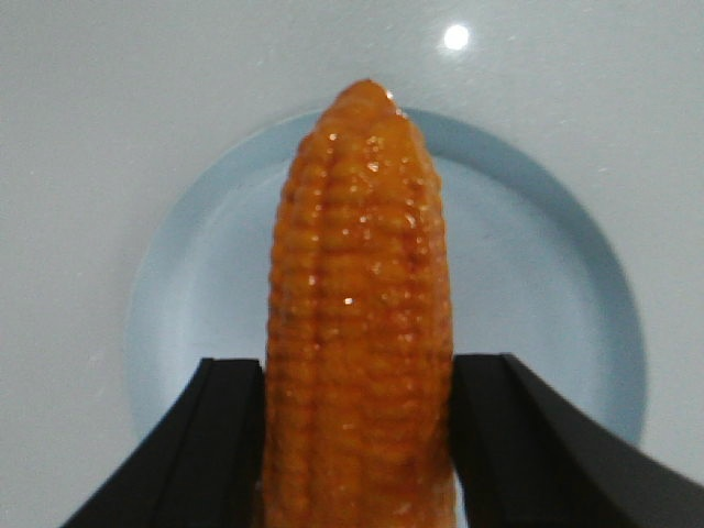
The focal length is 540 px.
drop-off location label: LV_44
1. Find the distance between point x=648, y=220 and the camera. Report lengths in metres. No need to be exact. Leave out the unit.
0.20
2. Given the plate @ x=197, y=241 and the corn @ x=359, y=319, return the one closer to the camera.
corn
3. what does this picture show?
an orange corn cob between two dark gripper fingers, above a round pale blue plate.
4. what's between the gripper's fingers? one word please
corn
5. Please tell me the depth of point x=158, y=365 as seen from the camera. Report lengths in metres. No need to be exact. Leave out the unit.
0.21
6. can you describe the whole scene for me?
two dark gripper fingers come in from the bottom of the view with an orange corn cob between them. behind it is a round, light blue plate on a pale grey surface. a bright spot of light reflects off the surface near the top.
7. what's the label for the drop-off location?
the drop-off location label is LV_44.
